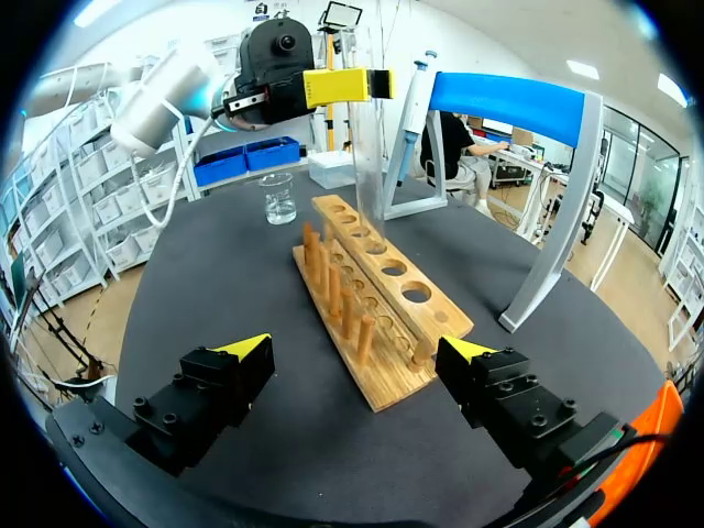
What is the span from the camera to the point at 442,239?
0.36 m

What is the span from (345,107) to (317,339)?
2.42 m

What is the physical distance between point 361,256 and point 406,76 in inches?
114.05

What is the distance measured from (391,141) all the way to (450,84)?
252.6cm

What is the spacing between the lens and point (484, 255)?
1.073 ft

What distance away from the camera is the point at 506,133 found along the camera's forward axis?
153.8 centimetres

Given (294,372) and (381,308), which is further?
(381,308)

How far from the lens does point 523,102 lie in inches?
6.40

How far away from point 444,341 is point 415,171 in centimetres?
298.1

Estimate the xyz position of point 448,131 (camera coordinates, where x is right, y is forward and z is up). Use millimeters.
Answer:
(669, 1426, 916)

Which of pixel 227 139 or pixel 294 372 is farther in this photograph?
pixel 227 139

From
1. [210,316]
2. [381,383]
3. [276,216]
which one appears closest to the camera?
[381,383]

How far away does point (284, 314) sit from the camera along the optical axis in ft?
0.82

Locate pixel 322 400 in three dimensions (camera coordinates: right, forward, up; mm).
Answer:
(-29, 172, -125)

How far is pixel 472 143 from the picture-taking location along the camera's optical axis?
55.36 inches

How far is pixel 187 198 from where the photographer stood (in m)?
1.58

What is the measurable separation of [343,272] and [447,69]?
339.3 cm

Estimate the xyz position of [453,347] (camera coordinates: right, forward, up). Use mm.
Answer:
(43, 91, -40)

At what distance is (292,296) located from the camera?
27.3 centimetres

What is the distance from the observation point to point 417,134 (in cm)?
30.2

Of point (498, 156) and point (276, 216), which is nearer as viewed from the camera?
point (276, 216)

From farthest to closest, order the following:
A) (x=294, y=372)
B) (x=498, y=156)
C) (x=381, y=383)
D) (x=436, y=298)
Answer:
(x=498, y=156), (x=294, y=372), (x=381, y=383), (x=436, y=298)

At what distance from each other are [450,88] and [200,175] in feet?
5.74
